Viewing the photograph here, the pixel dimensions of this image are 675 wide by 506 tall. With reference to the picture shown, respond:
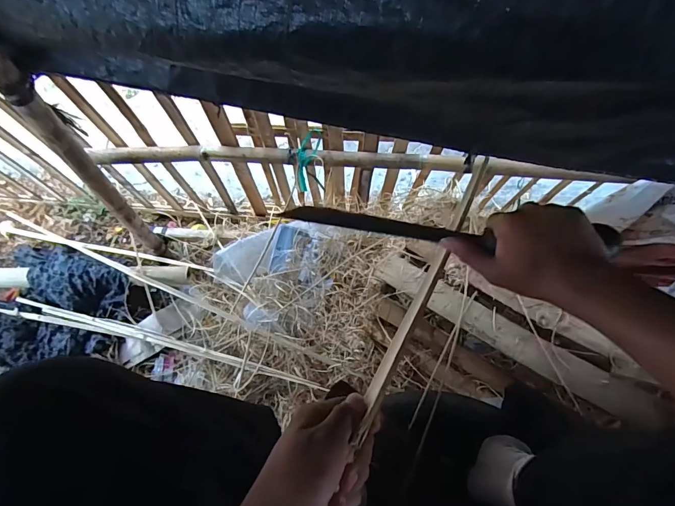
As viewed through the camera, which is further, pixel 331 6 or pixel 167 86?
pixel 167 86

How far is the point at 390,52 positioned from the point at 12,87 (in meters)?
0.667

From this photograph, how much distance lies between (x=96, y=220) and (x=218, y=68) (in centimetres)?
100.9

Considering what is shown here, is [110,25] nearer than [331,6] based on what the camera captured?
No

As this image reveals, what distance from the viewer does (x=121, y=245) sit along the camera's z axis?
129.6cm

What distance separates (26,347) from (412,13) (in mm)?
1279

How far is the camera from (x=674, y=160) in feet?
2.298

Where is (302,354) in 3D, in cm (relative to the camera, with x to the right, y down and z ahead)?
(-9.7, 28.1, 107.6)

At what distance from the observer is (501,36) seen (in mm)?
412

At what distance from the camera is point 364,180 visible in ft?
3.501

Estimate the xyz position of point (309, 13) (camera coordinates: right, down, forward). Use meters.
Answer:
(-0.033, -0.272, 0.442)

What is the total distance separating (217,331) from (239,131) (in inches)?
23.48

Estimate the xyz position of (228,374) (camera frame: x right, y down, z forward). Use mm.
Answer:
(-310, 346, 1108)

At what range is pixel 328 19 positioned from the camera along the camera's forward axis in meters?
0.440

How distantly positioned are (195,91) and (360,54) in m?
0.355

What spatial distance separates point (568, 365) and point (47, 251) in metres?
1.414

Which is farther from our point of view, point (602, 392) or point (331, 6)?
point (602, 392)

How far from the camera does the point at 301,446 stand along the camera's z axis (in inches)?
11.29

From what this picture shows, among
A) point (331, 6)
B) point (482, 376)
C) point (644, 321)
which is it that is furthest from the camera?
point (482, 376)

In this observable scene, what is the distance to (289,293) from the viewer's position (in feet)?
3.690

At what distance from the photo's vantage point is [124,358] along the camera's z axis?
112.4cm

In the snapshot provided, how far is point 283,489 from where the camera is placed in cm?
27.8

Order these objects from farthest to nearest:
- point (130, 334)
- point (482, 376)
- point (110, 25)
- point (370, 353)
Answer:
point (130, 334) → point (370, 353) → point (482, 376) → point (110, 25)
